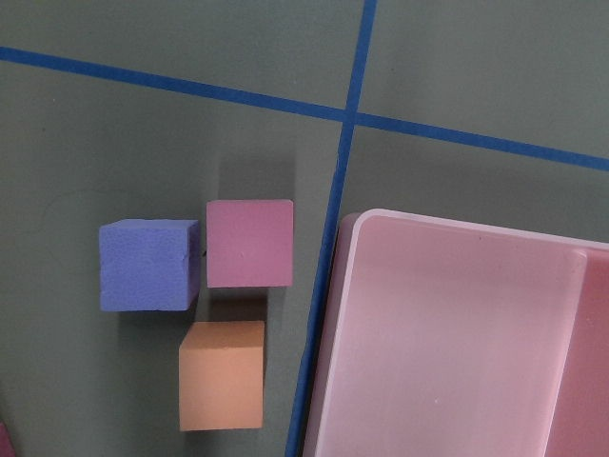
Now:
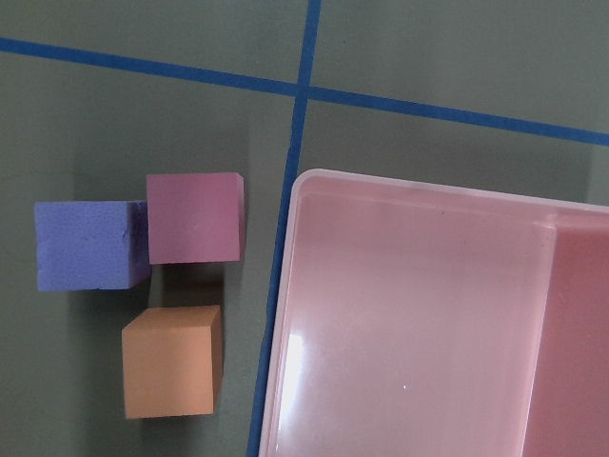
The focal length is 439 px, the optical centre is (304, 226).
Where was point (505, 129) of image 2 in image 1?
[543, 158]
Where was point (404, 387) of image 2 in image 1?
[436, 401]
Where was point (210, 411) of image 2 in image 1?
[259, 426]
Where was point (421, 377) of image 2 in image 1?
[451, 392]
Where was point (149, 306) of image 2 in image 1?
[196, 319]
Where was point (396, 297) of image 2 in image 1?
[431, 317]
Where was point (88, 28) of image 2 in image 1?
[144, 49]
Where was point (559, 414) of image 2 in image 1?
[582, 431]
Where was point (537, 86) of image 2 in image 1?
[576, 116]
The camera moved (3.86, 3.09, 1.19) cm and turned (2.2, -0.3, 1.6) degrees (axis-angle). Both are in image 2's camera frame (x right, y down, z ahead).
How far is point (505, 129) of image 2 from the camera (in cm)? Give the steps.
Match in image 1: (543, 158)
Lens distortion: small
Corrected for the turn = (543, 158) rotated by (-2.2, 0.3, -1.6) degrees = (543, 168)
Parallax in y = 168 - 129 = 39 px
Pixels from centre = 168 - 226 = -58 px
Depth = (focal length * move down - pixels from centre * move ahead) / parallax = (439 * 3.09 - (-58) * 1.19) / 39 = (1356.51 - (-69.02)) / 39 = 1425.53 / 39 = 36.6 cm
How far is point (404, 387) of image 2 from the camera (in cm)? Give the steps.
Match in image 1: (436, 401)
Lens distortion: small
Corrected for the turn = (436, 401) rotated by (-2.2, 0.3, -1.6) degrees = (446, 417)
Parallax in x = 446 - 404 = 42 px
Pixels from centre = 446 - 304 = 142 px
Depth = (focal length * move right - pixels from centre * move ahead) / parallax = (439 * 3.86 - 142 * 1.19) / 42 = (1694.54 - 168.98) / 42 = 1525.56 / 42 = 36.3 cm
